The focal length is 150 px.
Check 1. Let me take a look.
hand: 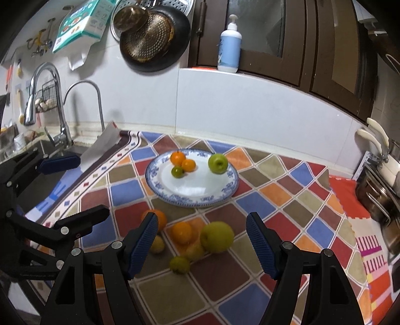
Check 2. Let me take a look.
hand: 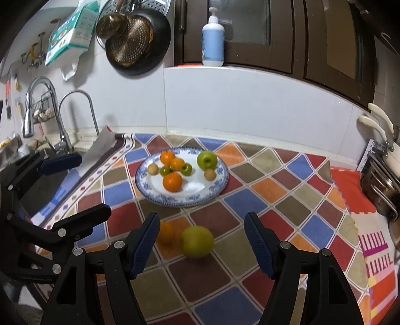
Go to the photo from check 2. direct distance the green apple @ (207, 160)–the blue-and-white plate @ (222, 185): 72 mm
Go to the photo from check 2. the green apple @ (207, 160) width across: 49 mm
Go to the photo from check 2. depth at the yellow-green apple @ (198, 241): 190 mm
